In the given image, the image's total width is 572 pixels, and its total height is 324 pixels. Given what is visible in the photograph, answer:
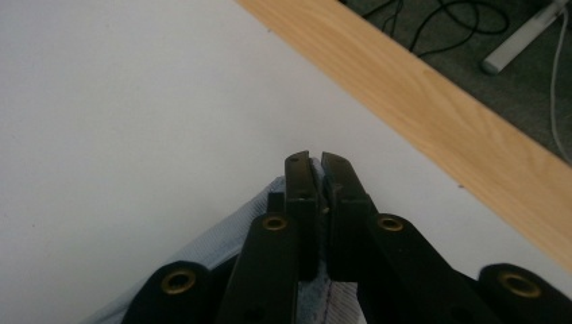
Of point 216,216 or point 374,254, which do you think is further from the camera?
point 216,216

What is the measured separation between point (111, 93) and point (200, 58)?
2.91 inches

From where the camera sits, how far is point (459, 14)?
1225mm

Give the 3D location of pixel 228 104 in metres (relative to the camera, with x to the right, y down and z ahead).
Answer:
(-0.044, -0.044, 0.226)

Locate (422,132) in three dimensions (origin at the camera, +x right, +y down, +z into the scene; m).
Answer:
(0.117, -0.024, 0.248)

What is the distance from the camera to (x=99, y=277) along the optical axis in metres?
0.171

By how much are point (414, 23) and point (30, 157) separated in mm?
1332

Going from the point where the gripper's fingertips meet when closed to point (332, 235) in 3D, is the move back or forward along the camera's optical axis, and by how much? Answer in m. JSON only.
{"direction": "back", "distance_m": 0.031}

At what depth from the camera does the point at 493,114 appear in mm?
261

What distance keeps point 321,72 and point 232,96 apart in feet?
0.252

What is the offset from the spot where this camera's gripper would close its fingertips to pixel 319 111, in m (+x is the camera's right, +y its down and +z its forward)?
(0.017, -0.045, 0.116)

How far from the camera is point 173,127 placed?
0.706 ft

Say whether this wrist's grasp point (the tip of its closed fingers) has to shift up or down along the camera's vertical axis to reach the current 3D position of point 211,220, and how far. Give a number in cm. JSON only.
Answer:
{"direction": "down", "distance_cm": 3.1}

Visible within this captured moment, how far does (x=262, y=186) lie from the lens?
0.657 ft

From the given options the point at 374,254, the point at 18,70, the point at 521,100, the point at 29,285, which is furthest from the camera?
the point at 521,100

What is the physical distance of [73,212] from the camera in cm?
18.5

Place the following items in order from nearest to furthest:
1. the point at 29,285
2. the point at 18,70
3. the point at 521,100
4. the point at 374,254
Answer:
the point at 374,254 < the point at 29,285 < the point at 18,70 < the point at 521,100

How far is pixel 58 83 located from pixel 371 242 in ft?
0.864

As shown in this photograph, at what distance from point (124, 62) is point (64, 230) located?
0.135 metres

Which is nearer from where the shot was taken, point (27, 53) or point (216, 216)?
point (216, 216)

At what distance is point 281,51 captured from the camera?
0.251 meters

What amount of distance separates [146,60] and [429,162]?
237 millimetres

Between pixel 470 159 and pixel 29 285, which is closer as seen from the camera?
pixel 29 285

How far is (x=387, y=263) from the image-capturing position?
0.059m

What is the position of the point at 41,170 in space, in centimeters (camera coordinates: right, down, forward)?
(-16.4, 0.6, 19.6)

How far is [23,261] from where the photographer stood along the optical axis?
17.2 cm

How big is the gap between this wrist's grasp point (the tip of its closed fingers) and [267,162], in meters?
0.098
